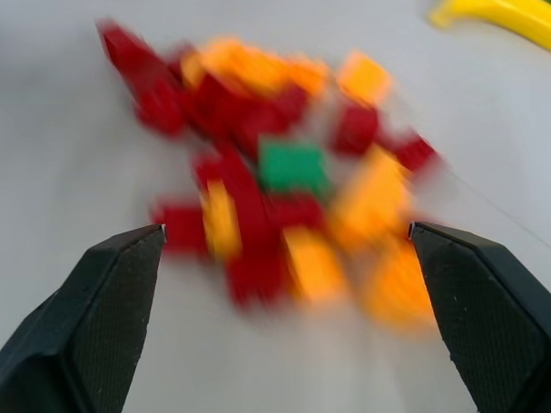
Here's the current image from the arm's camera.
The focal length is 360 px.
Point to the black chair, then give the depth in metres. no black chair in view
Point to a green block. (294, 165)
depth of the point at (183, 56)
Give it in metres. 0.252 metres
